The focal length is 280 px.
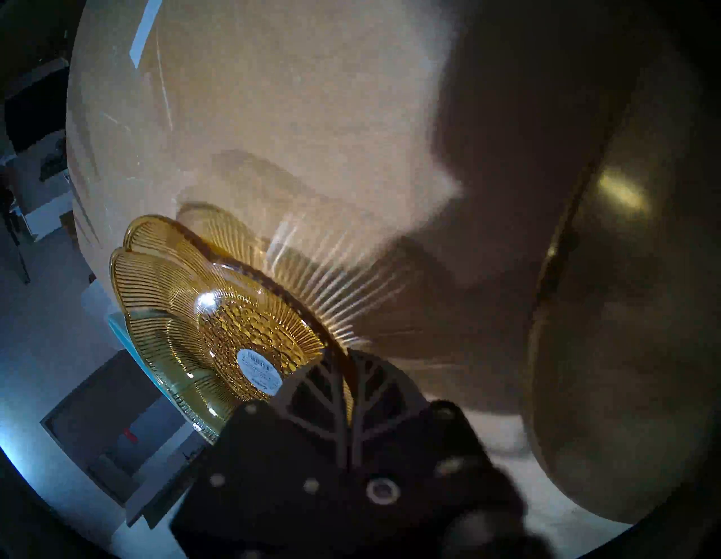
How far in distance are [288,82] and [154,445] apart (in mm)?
6346

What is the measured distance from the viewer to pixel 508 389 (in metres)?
0.09

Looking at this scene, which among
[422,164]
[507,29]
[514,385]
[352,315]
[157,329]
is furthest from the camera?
[157,329]

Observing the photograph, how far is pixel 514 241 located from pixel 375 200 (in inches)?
1.51

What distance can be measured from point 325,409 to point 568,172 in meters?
0.09

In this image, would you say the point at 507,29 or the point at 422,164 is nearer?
the point at 507,29

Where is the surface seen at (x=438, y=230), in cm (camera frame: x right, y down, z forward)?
(2.3, -1.3, 7.3)

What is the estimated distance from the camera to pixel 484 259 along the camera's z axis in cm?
7.1

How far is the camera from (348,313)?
0.370ft

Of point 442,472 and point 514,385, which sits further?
point 514,385

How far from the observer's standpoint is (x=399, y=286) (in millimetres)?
91

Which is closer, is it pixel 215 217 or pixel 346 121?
pixel 346 121

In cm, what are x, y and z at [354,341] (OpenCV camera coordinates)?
(0.0, 2.8, 12.0)

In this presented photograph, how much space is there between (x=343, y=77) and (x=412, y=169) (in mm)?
29

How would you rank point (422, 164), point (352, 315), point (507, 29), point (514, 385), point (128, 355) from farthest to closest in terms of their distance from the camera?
1. point (128, 355)
2. point (352, 315)
3. point (514, 385)
4. point (422, 164)
5. point (507, 29)

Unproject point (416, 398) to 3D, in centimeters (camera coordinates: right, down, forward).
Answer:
(1.8, 3.5, 7.7)

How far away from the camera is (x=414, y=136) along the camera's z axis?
6.4 centimetres

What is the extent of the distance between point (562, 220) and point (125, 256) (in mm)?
221

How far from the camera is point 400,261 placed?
0.280 feet

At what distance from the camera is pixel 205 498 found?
0.05m

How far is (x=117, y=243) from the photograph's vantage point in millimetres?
261

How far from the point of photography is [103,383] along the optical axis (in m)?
2.64

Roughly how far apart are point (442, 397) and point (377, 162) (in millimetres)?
96
